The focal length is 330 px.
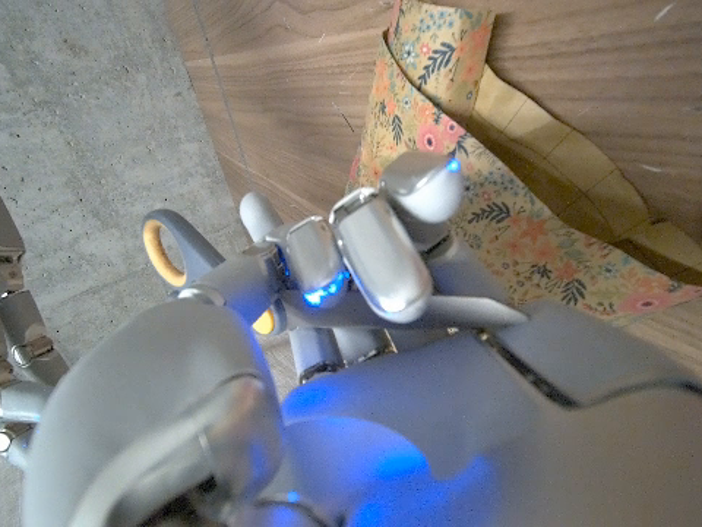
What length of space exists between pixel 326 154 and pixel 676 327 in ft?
0.994

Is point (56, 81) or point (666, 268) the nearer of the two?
point (666, 268)

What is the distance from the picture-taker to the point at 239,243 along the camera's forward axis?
94.8cm

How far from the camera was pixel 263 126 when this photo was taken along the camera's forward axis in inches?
18.69

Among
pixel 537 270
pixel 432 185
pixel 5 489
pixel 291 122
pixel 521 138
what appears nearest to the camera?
pixel 432 185

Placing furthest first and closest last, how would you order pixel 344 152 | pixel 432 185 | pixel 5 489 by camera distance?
pixel 5 489
pixel 344 152
pixel 432 185

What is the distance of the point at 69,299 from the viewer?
741 millimetres

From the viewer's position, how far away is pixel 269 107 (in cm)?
43.4

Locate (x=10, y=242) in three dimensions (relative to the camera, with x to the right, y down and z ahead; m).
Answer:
(-0.227, -0.013, 0.204)

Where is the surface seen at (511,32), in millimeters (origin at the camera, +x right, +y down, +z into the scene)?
(78, -104, 168)

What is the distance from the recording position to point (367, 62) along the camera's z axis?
0.834 ft

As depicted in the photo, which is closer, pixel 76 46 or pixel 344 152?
pixel 344 152

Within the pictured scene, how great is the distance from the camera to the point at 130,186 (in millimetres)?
734

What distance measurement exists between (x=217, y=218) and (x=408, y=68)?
81.1 centimetres

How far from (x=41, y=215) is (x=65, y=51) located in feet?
1.005

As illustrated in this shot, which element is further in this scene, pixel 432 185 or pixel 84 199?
pixel 84 199

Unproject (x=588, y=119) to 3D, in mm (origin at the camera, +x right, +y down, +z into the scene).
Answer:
(108, -60, 157)

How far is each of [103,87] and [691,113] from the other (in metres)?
0.865

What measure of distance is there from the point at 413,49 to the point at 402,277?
0.140 meters

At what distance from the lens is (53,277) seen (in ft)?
2.322

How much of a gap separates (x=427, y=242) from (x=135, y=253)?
90.1 centimetres

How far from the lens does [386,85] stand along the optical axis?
0.624 ft

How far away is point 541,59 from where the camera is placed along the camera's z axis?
0.163 m
